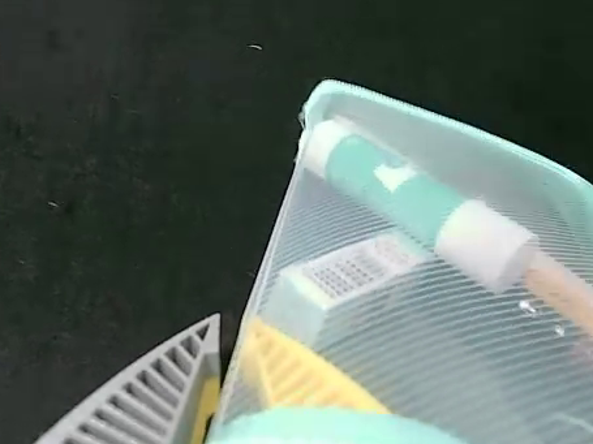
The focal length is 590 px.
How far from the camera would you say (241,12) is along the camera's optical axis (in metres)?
0.26

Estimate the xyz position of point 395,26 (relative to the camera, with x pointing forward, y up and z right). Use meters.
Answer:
(0.266, 0.085, 0.043)

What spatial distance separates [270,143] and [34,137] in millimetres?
101

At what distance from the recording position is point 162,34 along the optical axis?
0.26 m

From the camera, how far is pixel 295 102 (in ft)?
0.85

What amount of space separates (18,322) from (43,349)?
16mm

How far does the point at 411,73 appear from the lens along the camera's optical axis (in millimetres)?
266

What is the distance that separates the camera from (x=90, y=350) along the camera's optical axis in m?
0.25

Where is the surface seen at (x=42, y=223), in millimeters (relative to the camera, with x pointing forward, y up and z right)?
(247, 0, -108)

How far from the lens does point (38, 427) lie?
24.2 cm

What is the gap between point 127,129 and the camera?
252 mm

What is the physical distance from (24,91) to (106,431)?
0.20 meters

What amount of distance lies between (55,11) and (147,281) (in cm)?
12.3

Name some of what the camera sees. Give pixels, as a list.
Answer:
- glue-stick-looking tube [416, 195]

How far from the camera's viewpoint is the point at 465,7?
0.886 feet
